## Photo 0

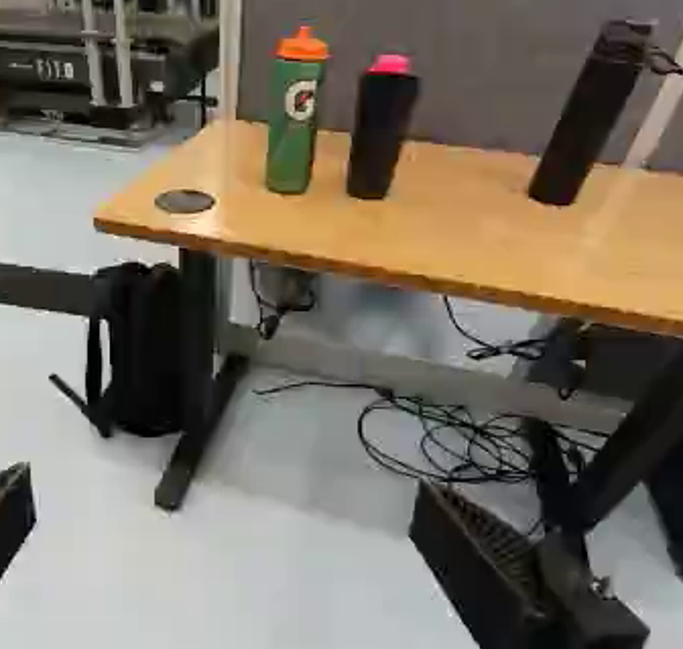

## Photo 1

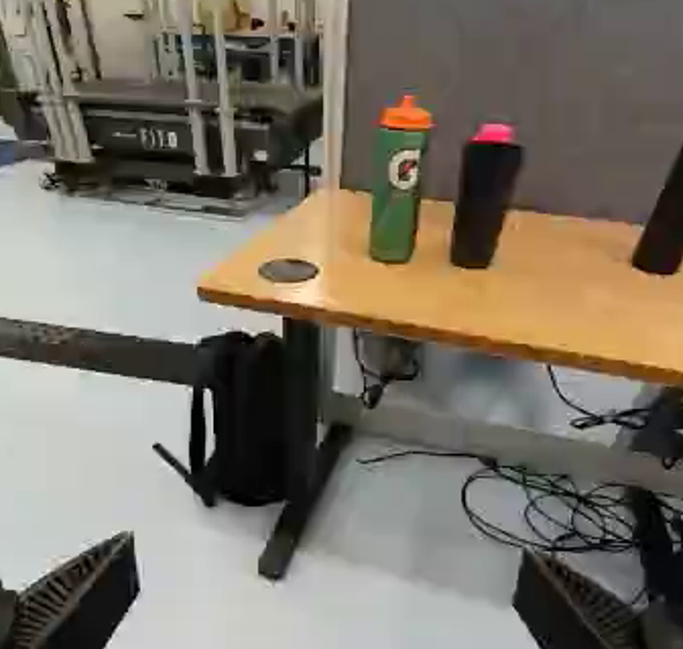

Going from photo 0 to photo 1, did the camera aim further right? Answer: no
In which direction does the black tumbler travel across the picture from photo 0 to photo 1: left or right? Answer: right
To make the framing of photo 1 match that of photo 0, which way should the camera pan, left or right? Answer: right
